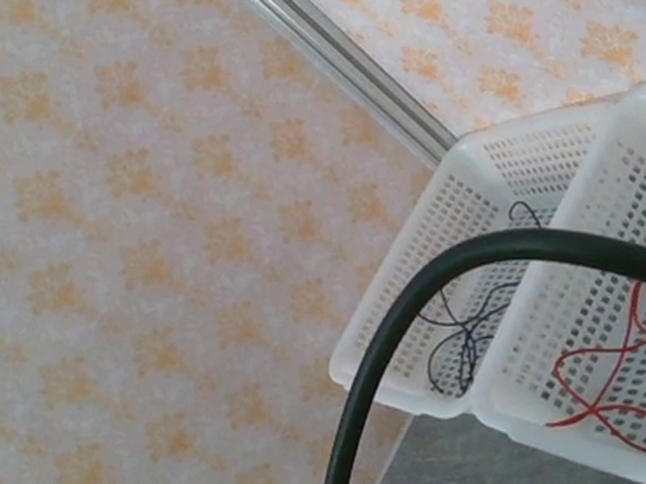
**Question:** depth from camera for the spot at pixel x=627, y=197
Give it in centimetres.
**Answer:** Approximately 62.3 centimetres.

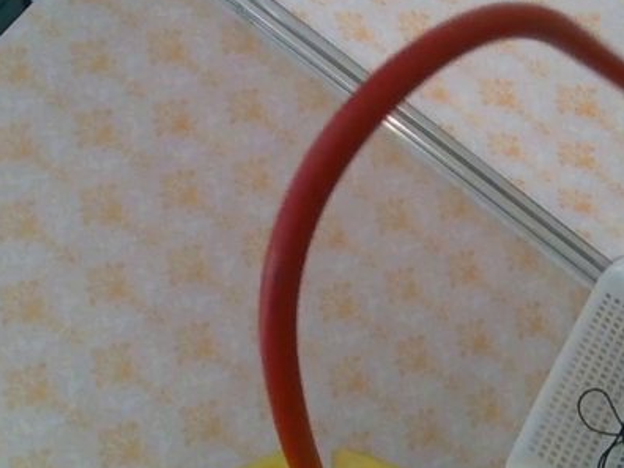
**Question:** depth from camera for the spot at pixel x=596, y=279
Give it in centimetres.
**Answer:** Approximately 87.6 centimetres.

